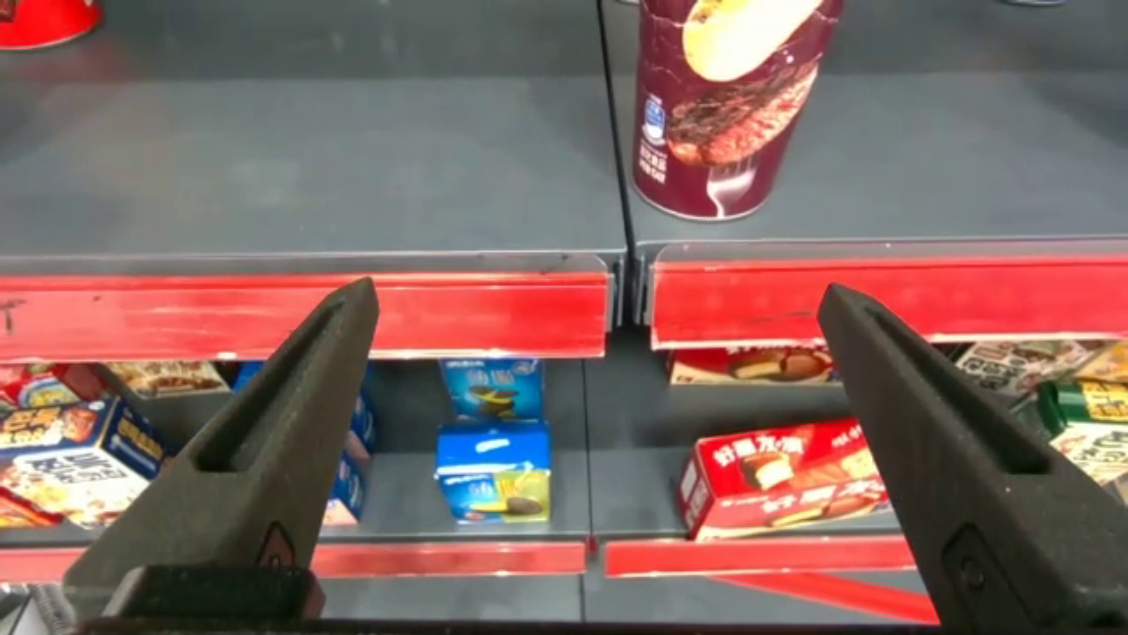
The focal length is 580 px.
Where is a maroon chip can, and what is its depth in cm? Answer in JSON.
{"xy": [732, 97], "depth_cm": 20.4}
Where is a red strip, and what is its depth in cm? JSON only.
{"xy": [441, 314], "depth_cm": 24.6}
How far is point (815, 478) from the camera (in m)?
0.48
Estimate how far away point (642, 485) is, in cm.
57.8
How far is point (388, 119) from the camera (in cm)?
30.3
